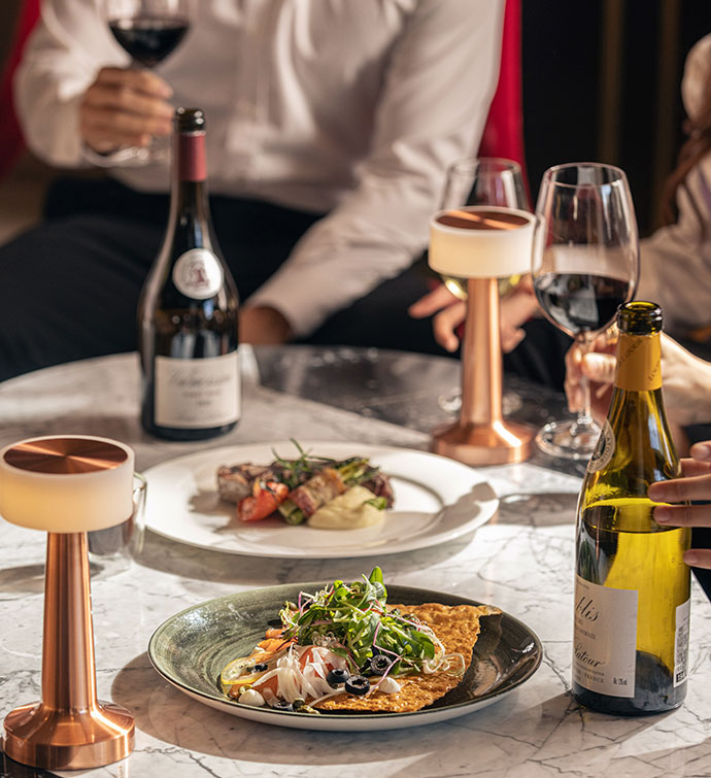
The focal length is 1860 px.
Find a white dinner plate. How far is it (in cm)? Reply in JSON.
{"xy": [402, 528], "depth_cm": 151.1}
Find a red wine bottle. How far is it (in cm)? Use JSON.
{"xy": [188, 309], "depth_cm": 173.7}
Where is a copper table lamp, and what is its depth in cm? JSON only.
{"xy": [482, 360], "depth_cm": 171.9}
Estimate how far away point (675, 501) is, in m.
1.20
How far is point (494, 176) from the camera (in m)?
1.75
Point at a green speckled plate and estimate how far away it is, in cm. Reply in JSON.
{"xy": [254, 613], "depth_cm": 130.8}
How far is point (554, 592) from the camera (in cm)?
139.1
